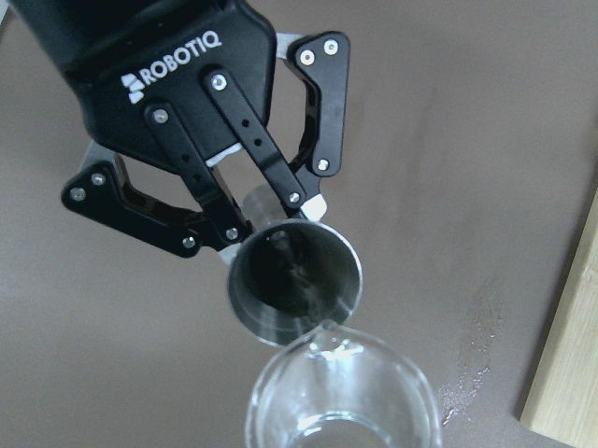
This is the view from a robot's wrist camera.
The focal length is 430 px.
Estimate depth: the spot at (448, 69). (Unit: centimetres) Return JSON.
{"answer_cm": 39.9}

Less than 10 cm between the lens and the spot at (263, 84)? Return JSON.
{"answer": false}

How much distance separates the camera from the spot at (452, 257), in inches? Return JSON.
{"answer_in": 15.3}

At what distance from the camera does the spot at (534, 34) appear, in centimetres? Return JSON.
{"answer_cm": 40.3}

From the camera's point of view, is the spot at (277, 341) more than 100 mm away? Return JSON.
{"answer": true}

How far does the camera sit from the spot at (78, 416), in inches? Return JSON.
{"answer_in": 14.7}

